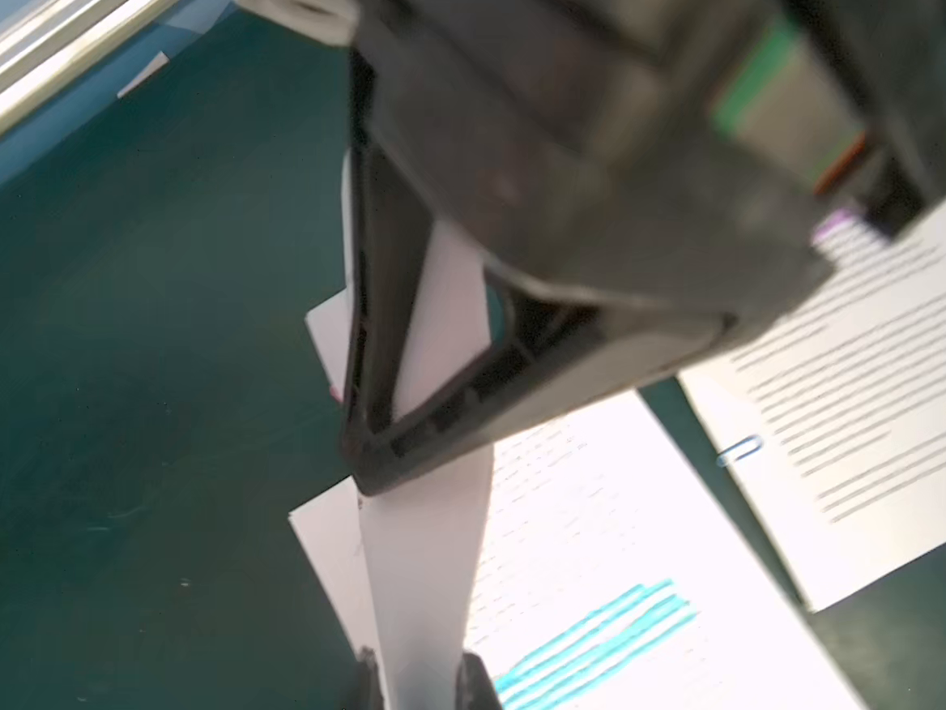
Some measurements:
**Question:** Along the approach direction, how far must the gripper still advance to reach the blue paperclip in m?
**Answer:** 0.195

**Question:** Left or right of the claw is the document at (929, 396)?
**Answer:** right

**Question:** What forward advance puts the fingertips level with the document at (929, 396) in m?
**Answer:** 0.205

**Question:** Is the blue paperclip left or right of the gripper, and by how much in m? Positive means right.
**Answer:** 0.185

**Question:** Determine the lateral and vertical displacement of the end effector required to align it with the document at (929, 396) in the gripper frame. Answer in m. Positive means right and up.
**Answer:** [0.294, -0.068]

